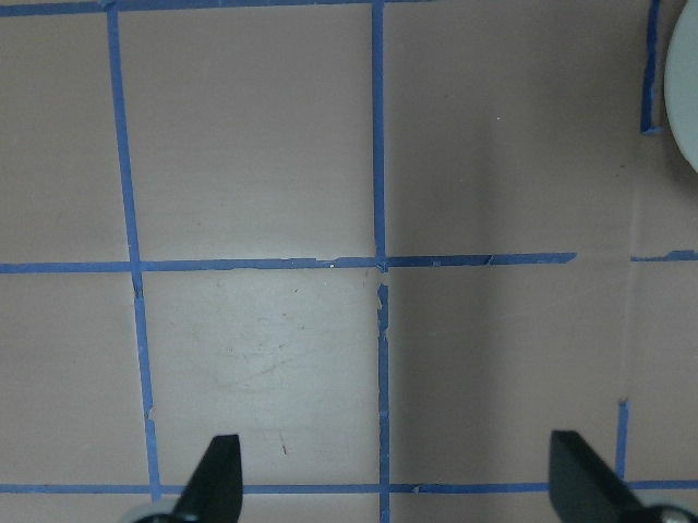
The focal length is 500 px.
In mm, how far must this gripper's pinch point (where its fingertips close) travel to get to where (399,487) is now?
400

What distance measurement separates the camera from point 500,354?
0.492 m

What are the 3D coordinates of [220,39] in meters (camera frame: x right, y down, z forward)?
(-0.118, -0.196, 0.447)

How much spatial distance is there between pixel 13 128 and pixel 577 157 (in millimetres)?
519

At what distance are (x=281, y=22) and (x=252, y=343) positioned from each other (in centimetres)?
29.8

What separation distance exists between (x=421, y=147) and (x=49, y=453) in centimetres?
48.9

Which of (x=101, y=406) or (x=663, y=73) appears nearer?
(x=663, y=73)

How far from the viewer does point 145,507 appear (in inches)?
20.85

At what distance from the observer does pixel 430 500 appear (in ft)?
1.708

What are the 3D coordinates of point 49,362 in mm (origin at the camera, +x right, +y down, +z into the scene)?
(-305, 102, 504)

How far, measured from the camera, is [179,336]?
49.6 centimetres

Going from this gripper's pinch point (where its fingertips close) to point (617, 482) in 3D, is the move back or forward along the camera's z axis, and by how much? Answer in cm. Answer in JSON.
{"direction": "back", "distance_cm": 4.4}

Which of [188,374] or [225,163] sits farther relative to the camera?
[188,374]

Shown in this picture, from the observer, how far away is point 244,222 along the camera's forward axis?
0.475 meters

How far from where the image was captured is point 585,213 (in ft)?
1.533

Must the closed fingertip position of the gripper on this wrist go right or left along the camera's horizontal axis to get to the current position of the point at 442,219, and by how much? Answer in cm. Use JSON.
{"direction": "right", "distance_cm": 7.1}

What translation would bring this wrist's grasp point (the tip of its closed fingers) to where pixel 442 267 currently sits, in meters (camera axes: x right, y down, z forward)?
(0.072, -0.052, 0.318)

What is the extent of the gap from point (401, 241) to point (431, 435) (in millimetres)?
200

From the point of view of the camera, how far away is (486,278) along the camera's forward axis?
48.0 centimetres

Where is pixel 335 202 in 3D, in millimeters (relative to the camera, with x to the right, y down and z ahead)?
(-17, -55, 470)

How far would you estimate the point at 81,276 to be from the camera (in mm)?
488

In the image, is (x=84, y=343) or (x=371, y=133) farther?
(x=84, y=343)

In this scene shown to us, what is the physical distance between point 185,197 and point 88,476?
314 mm

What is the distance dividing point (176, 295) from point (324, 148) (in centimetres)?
20.1

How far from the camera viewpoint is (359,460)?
1.686 ft
